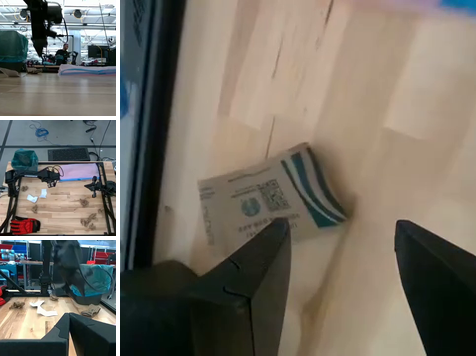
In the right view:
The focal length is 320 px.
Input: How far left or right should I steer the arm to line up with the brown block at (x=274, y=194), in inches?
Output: Left: 1.6 inches.
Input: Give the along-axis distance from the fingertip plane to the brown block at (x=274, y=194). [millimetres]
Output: Around 101 millimetres.
